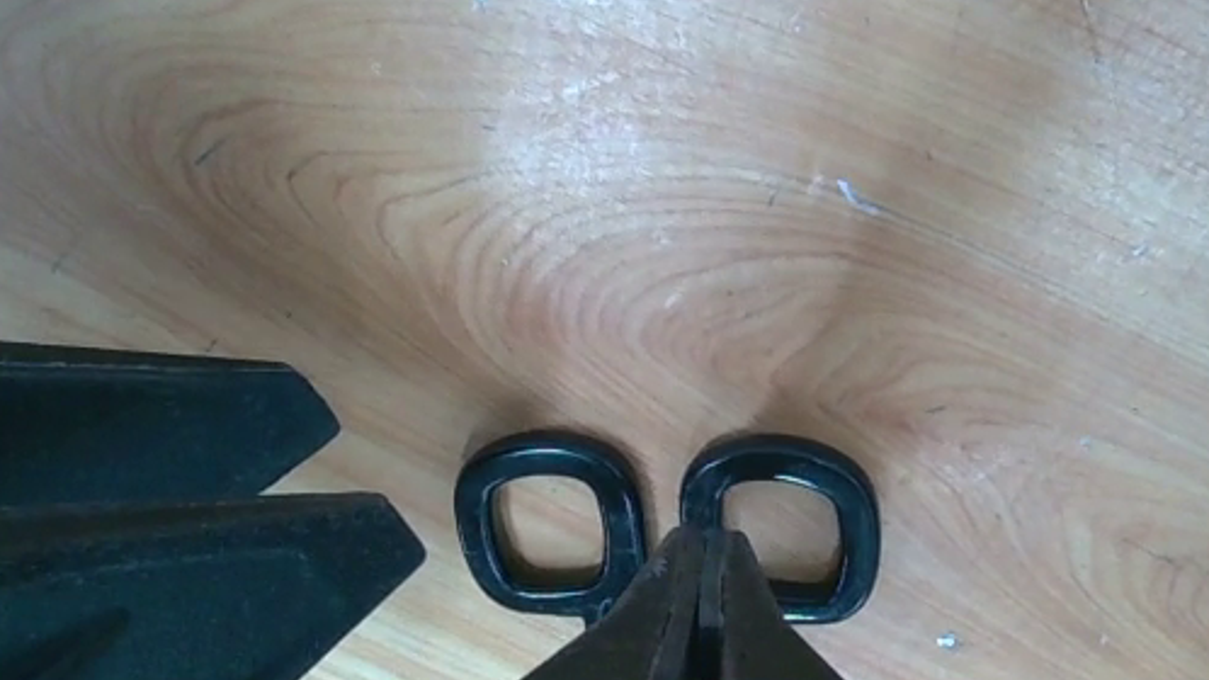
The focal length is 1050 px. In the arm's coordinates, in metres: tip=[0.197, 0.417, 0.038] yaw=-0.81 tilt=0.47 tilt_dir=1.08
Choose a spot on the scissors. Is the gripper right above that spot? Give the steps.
Scissors: at (549, 450)
Going straight down, the gripper lands at: (726, 506)
Gap right in the picture ~ -0.028 m
Gap up in the picture ~ 0.009 m
Picture right, in the arm's axes = (cos(yaw), sin(yaw)) = (cos(-0.81), sin(-0.81)) = (0.689, -0.724)
Picture up, in the arm's axes = (-sin(yaw), cos(yaw)) = (0.724, 0.689)
Move = gap right * picture right + gap up * picture up = -0.028 * (0.689, -0.724) + 0.009 * (0.724, 0.689) = (-0.013, 0.026) m
New position = tip + move = (0.197, 0.417) + (-0.013, 0.026) = (0.184, 0.443) m
Distance to move = sqrt((-0.013)**2 + 0.026**2) = 0.029 m
Lined up (within 0.02 m)? 0.029 >= 0.02, so no
